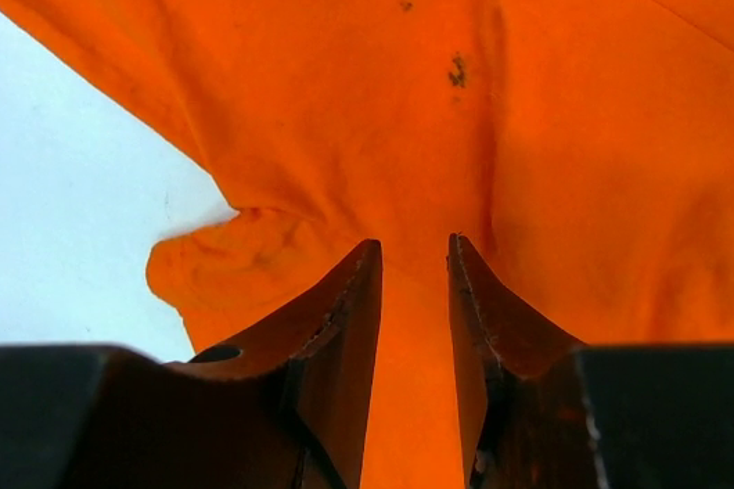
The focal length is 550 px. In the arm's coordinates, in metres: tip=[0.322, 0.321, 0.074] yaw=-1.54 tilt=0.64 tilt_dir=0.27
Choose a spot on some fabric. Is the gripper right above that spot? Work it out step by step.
Fabric: at (586, 57)
Spot straight below the gripper: (439, 206)
Gap right in the image ≈ 0.045 m
Gap up in the image ≈ 0.050 m
Image right, in the arm's axes = (cos(yaw), sin(yaw)) = (cos(-1.54), sin(-1.54)) = (0.031, -1.000)
Image up, in the arm's axes = (-sin(yaw), cos(yaw)) = (1.000, 0.031)
Move = gap right × image right + gap up × image up = 0.045 × (0.031, -1.000) + 0.050 × (1.000, 0.031) = (0.051, -0.043) m
Goal = tip + move = (0.322, 0.321) + (0.051, -0.043) = (0.373, 0.278) m
Distance to move = √(0.051² + (-0.043)²) = 0.067 m
Lined up (within 0.02 m)? 0.067 ≥ 0.02, so no
